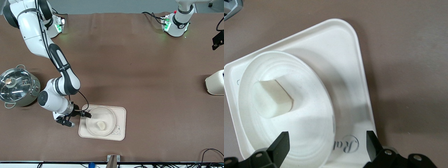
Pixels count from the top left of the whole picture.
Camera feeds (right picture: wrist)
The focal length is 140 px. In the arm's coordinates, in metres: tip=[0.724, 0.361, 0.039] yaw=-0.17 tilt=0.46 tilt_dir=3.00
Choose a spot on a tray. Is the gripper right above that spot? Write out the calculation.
Tray: pixel (353, 63)
Spot straight below the gripper: (340, 122)
Offset right in the image ≈ 0.021 m
Offset up in the image ≈ 0.084 m
Image right, in the arm's axes = (cos(yaw), sin(yaw)) = (cos(-0.17), sin(-0.17)) = (0.986, -0.169)
Image up, in the arm's axes = (-sin(yaw), cos(yaw)) = (0.169, 0.986)
Move = offset right × image right + offset up × image up = 0.021 × (0.986, -0.169) + 0.084 × (0.169, 0.986) = (0.035, 0.079) m
Target = tip + move = (0.724, 0.361) + (0.035, 0.079) = (0.759, 0.440) m
Length of the move = √(0.035² + 0.079²) = 0.086 m
Lined up (within 0.02 m)? 0.086 ≥ 0.02, so no
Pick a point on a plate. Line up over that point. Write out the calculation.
Plate: pixel (311, 84)
Spot straight below the gripper: (340, 122)
Offset right in the image ≈ -0.046 m
Offset up in the image ≈ 0.054 m
Image right, in the arm's axes = (cos(yaw), sin(yaw)) = (cos(-0.17), sin(-0.17)) = (0.986, -0.169)
Image up, in the arm's axes = (-sin(yaw), cos(yaw)) = (0.169, 0.986)
Move = offset right × image right + offset up × image up = -0.046 × (0.986, -0.169) + 0.054 × (0.169, 0.986) = (-0.036, 0.061) m
Target = tip + move = (0.724, 0.361) + (-0.036, 0.061) = (0.688, 0.422) m
Length of the move = √((-0.036)² + 0.061²) = 0.071 m
Lined up to begin with (within 0.02 m)? 0.071 ≥ 0.02, so no
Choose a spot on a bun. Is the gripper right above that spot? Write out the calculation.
Bun: pixel (273, 98)
Spot straight below the gripper: (340, 122)
Offset right in the image ≈ -0.097 m
Offset up in the image ≈ 0.034 m
Image right, in the arm's axes = (cos(yaw), sin(yaw)) = (cos(-0.17), sin(-0.17)) = (0.986, -0.169)
Image up, in the arm's axes = (-sin(yaw), cos(yaw)) = (0.169, 0.986)
Move = offset right × image right + offset up × image up = -0.097 × (0.986, -0.169) + 0.034 × (0.169, 0.986) = (-0.090, 0.050) m
Target = tip + move = (0.724, 0.361) + (-0.090, 0.050) = (0.634, 0.411) m
Length of the move = √((-0.090)² + 0.050²) = 0.103 m
Lined up (within 0.02 m)? 0.103 ≥ 0.02, so no
